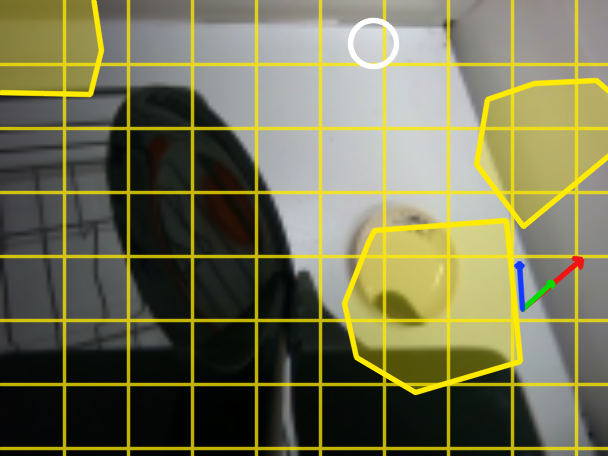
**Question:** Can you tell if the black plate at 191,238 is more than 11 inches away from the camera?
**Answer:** no

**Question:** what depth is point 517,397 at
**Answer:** approximately 1.2 inches

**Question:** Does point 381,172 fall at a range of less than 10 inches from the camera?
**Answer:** no

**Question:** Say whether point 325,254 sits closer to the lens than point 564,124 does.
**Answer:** yes

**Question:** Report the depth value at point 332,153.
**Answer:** approximately 19.2 inches

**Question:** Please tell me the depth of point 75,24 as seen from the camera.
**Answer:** approximately 16.4 inches

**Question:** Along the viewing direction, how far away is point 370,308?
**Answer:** approximately 18.0 inches

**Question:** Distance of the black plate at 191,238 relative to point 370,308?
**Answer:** approximately 12.7 inches

